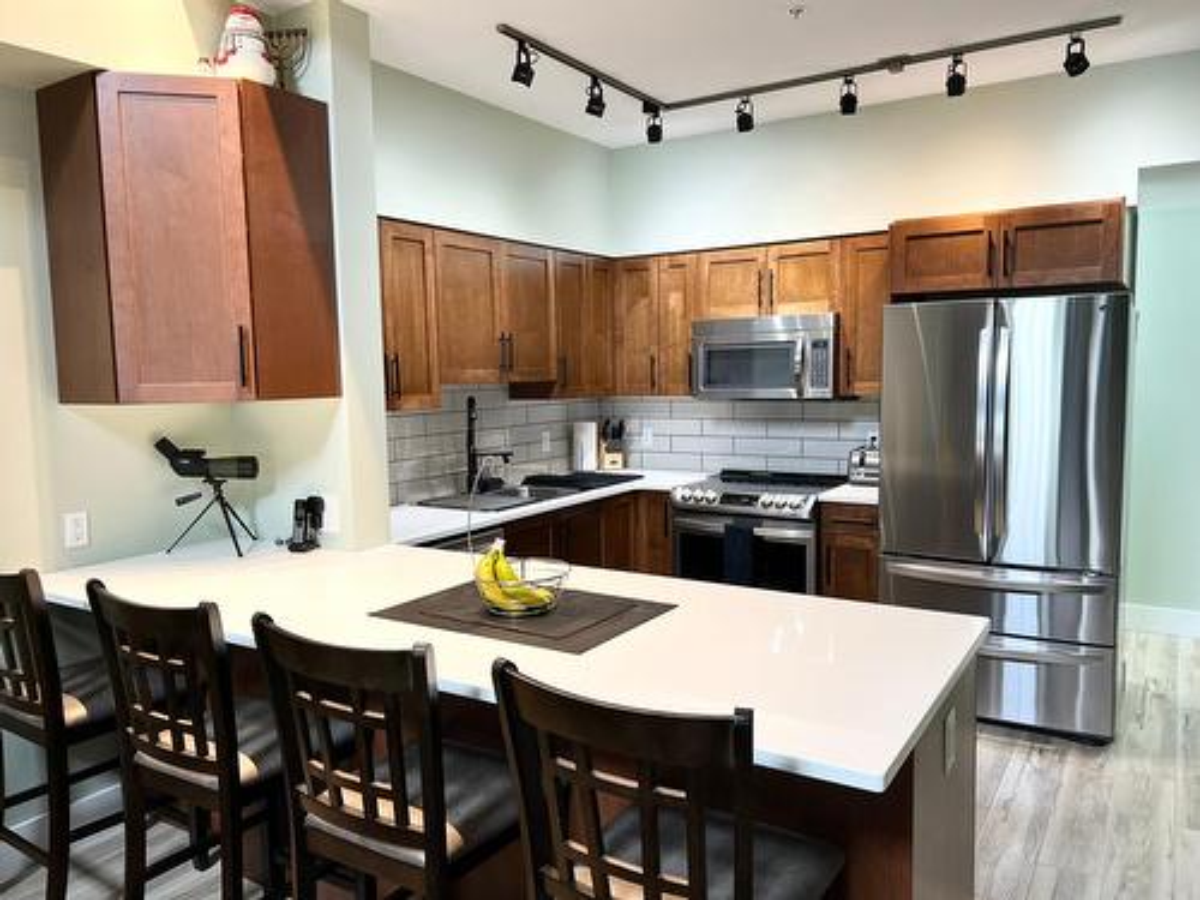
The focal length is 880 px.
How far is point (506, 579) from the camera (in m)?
2.166
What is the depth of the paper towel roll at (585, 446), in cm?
512.5
